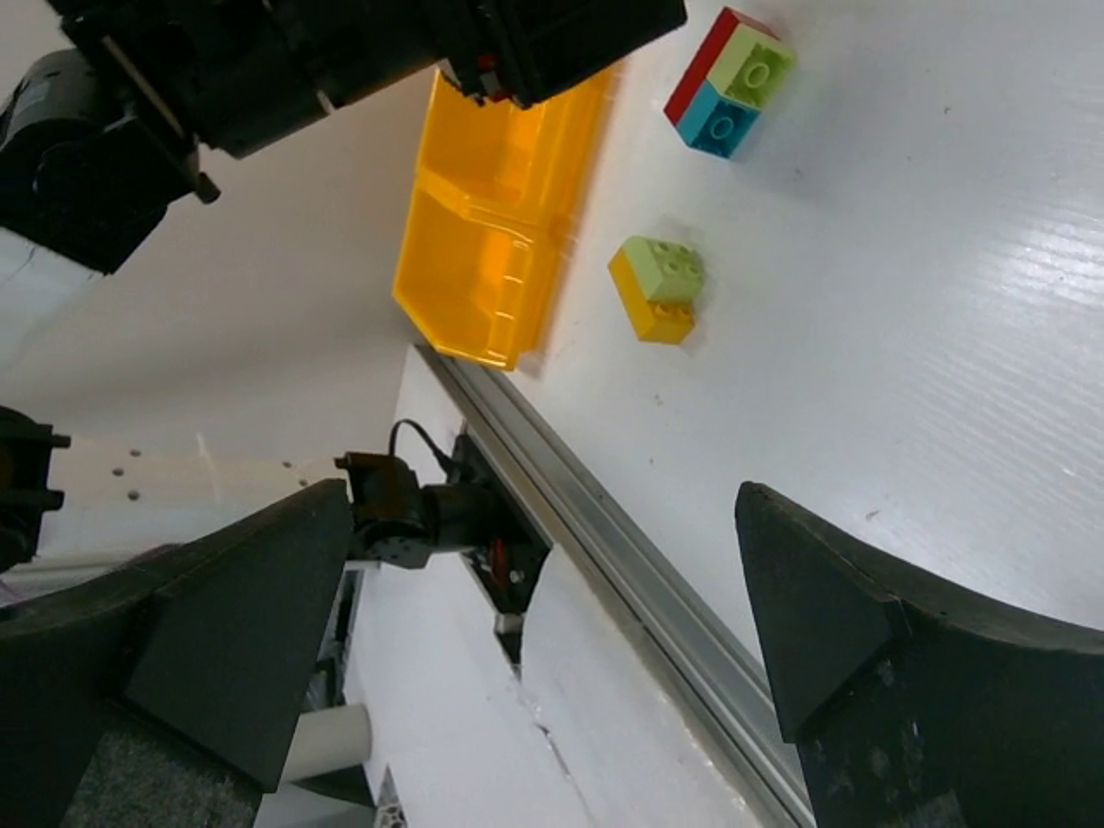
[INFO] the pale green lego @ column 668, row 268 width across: 4 cm.
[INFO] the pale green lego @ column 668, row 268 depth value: 40 cm.
